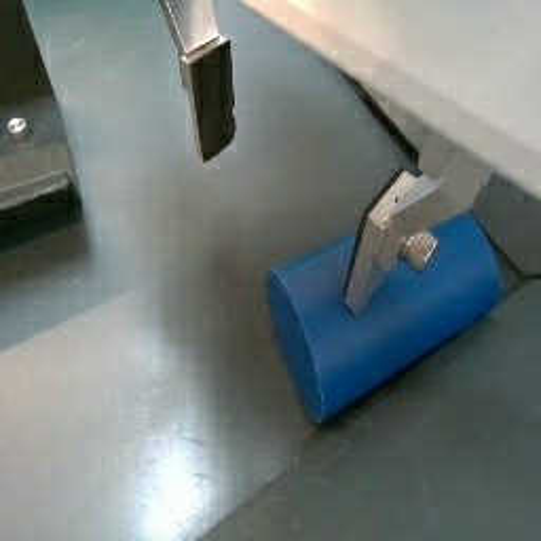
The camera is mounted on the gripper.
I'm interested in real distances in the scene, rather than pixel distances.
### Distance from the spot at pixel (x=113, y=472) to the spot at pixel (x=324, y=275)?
About 102 mm.

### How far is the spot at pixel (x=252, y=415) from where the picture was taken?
About 143 mm.

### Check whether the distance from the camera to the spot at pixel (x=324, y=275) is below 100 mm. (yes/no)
No.

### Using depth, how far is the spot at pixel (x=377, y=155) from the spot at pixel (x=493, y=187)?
About 71 mm.

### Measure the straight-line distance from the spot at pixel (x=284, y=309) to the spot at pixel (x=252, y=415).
About 38 mm.

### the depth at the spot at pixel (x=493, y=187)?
About 191 mm.

